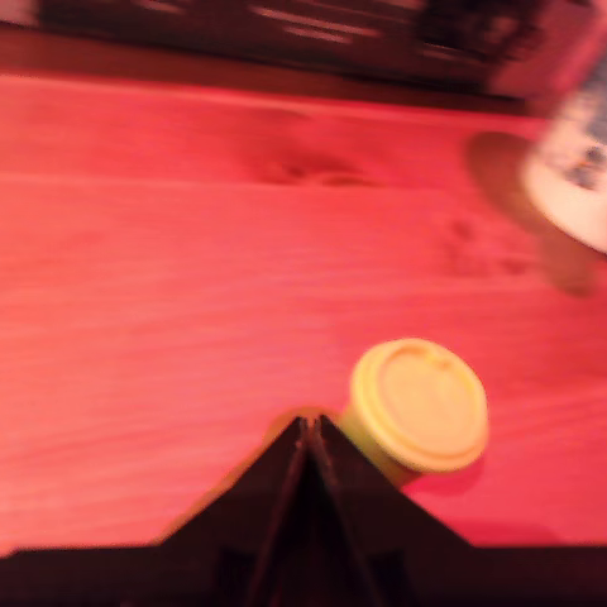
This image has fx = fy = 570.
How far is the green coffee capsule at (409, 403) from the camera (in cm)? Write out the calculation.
Real size ~ 3.0 cm
Endpoints: (363, 356), (469, 464)
Size in pixels = sqrt((469 - 363)**2 + (464 - 356)**2) = 151 px
Distance = focal length * real size / size in pixels = 570 * 3.0 / 151 = 11.3 cm
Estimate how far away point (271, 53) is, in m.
0.25
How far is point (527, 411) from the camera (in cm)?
17.4
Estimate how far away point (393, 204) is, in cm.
22.1
